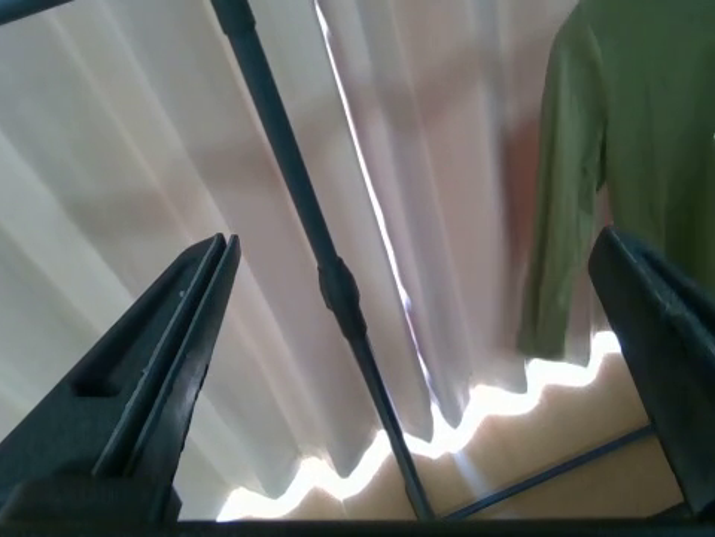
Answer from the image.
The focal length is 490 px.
Query: For pixel column 382, row 112 and pixel column 426, row 287, whose distance to the camera is larger?
Result: Pixel column 426, row 287.
Query: i need the depth for pixel column 447, row 375
Give it in m. Roughly is fine.
Result: About 1.01 meters.
Query: quick check: pixel column 466, row 393 or pixel column 316, row 146 closer to cam?
Result: Pixel column 316, row 146.
Query: Would you say pixel column 246, row 149 lies more than 0.5 meters from where the camera is?
Result: Yes.
Query: what depth is pixel column 462, row 90 at
Give it in m. Roughly is fine.
Result: About 0.67 meters.
